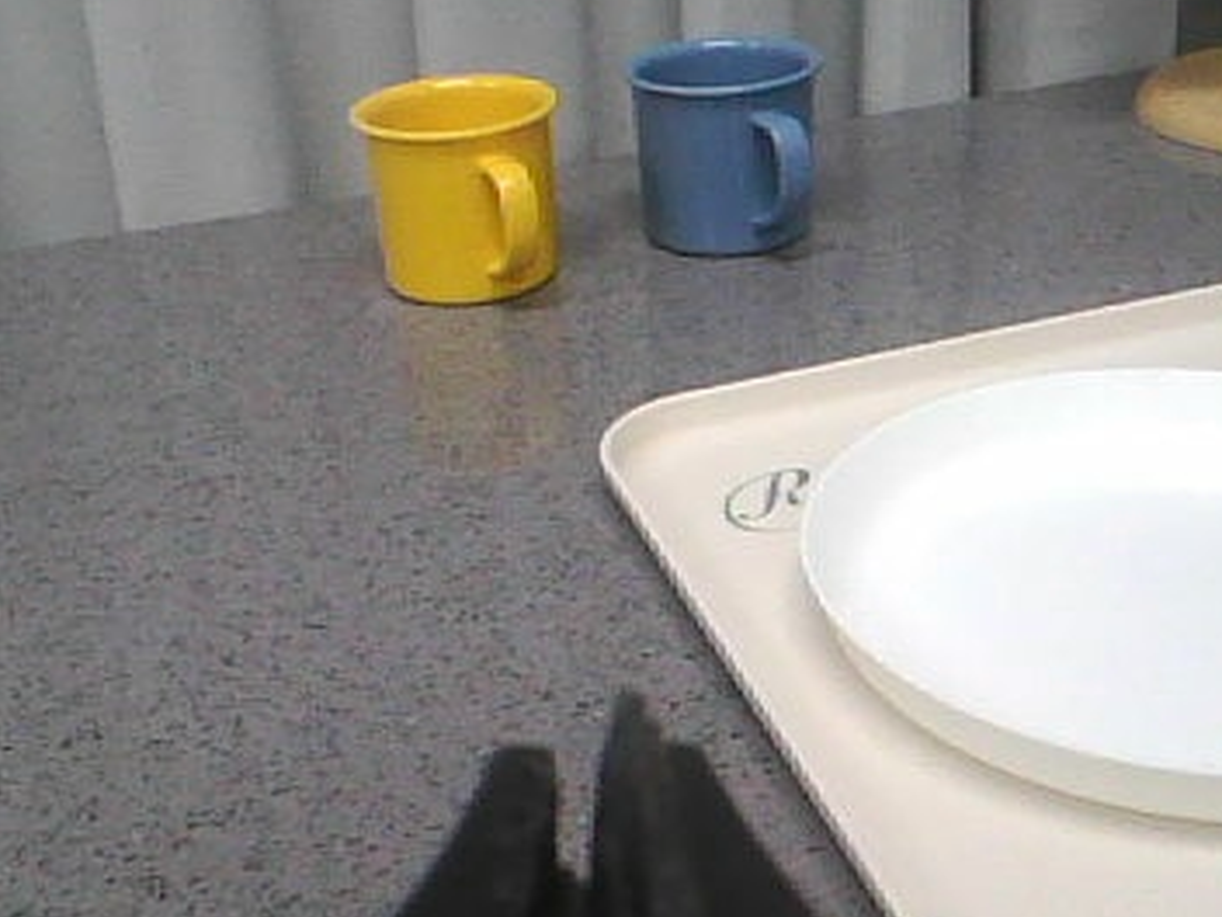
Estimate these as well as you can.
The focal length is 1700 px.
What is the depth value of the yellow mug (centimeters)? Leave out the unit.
59.9
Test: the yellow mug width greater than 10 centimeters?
Nope
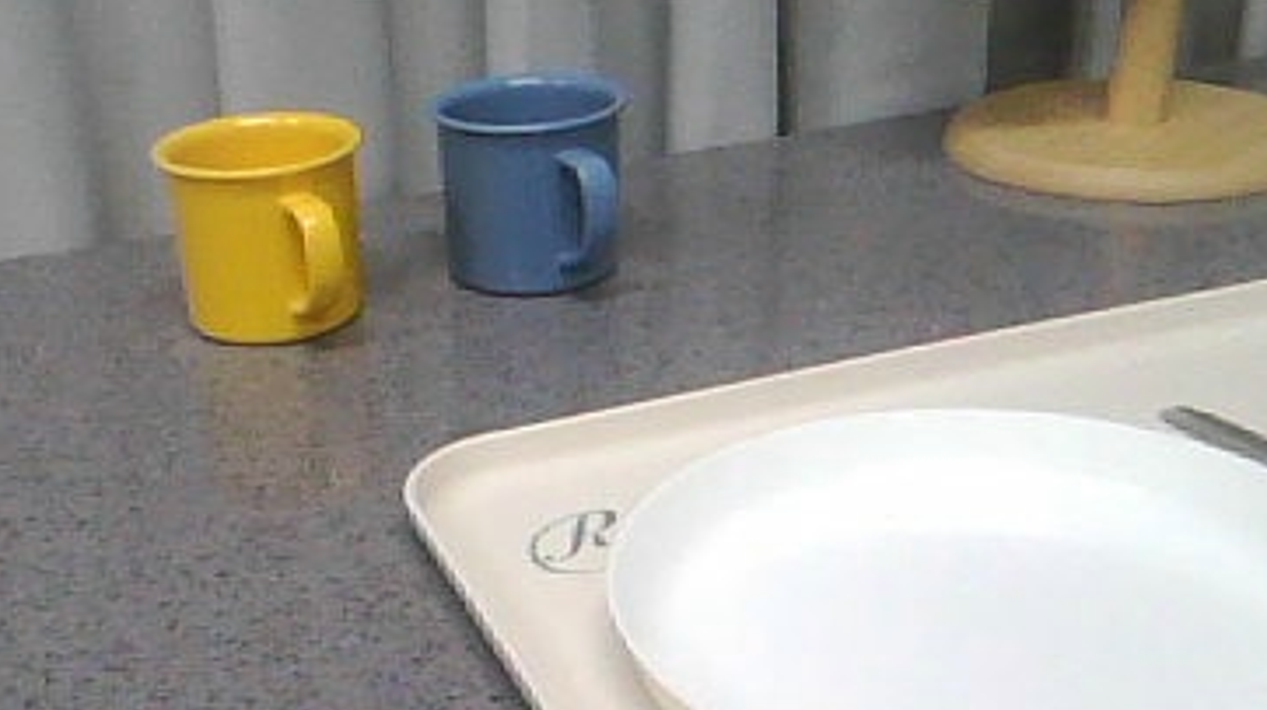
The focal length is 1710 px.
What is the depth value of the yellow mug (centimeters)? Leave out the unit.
60.0
